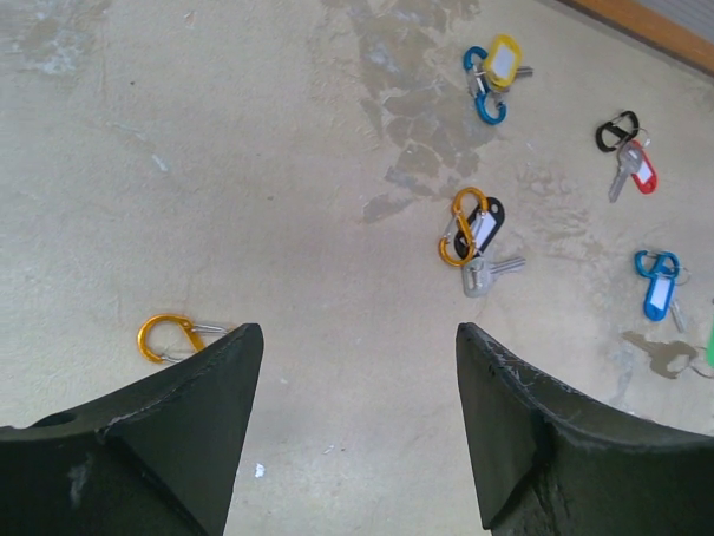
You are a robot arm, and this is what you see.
To put the blue clip near (662,275) where the silver key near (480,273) is, should it go right or left in the photo?
[A] right [B] left
B
What horizontal direction in the frame should the black clip near (611,125) be shifted so that it lines up with the gripper?
[A] left [B] right
A
To get to the blue clip near (662,275), what vertical direction in the photo does the black clip near (611,125) need to move in?
[A] down [B] up
A
The direction from the black clip near (611,125) to the silver key in the image: down or up?
[A] down [B] up
A
Picture the gripper moving 170 mm forward the way it points: would its fingertips end up short of the silver key?
[A] Yes [B] No
B
If the camera-carrying gripper advances 120 mm, do the fingertips travel past the point even with the black clip near (611,125)?
[A] Yes [B] No
B
Is 250 mm forward too short, in the sense that the gripper's fingertips would stop short of the blue clip near (662,275)?
[A] No [B] Yes
A
